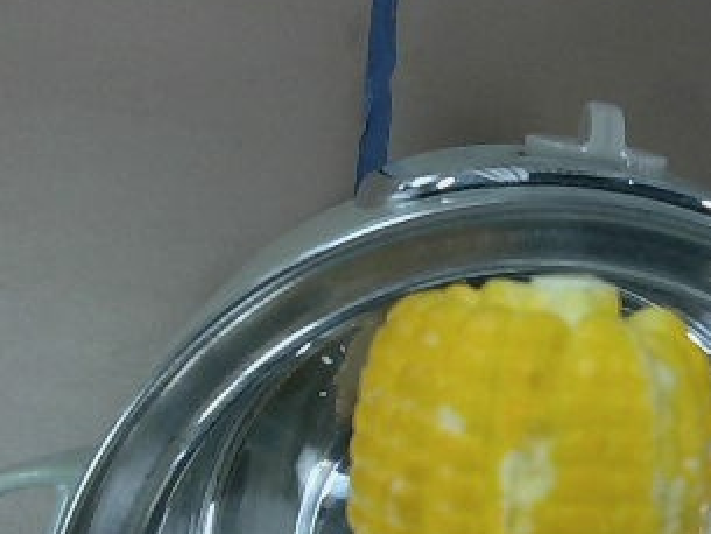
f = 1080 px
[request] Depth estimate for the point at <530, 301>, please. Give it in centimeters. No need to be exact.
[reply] about 15 centimeters
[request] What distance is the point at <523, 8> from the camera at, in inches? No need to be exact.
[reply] about 15 inches
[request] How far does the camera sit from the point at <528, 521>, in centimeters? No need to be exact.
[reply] about 14 centimeters
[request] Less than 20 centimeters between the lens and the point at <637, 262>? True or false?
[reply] false
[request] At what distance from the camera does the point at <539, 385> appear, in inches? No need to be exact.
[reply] about 6 inches
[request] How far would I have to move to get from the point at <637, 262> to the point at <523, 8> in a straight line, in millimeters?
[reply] about 146 millimeters
